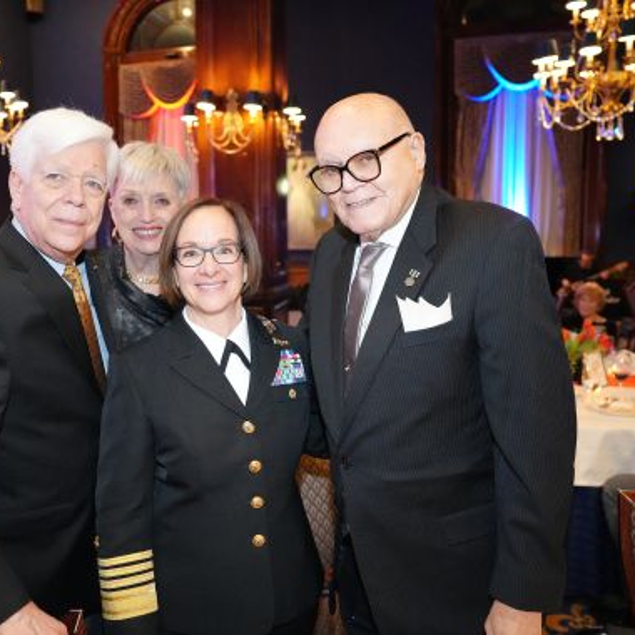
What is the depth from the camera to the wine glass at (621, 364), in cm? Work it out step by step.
Opposite edges: (620, 350), (620, 383)
Actual span across the line of sight ≈ 20.5 cm
Apparent span = 383 - 350 = 33 px
Focal length ≈ 670 px
Distance from the camera = focal length × actual span / apparent span = 670 × 20.5 / 33 = 416.2 cm
